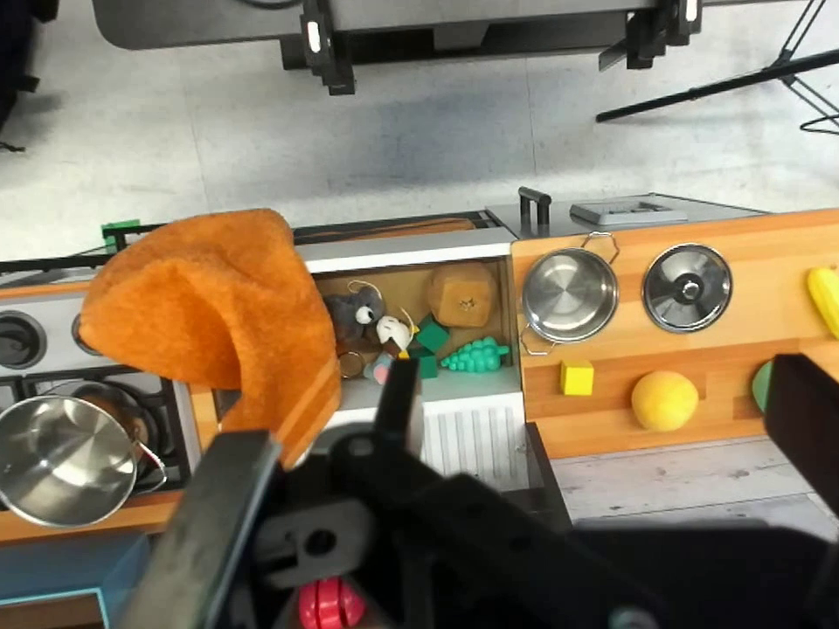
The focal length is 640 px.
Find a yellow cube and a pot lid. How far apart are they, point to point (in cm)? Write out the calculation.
Yellow cube: pixel (578, 374), depth ≈ 66.7 cm
Pot lid: pixel (687, 282), depth ≈ 66.9 cm
Difference in the image plane ≈ 14.9 cm
Depth difference = 66.9 - 66.7 = 0.2 cm
Distance = √(difference in the image plane² + depth difference²) = √(14.9² + 0.2²) = 14.9 cm
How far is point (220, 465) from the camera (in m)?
0.104
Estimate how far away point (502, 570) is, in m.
0.079
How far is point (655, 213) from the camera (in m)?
0.768
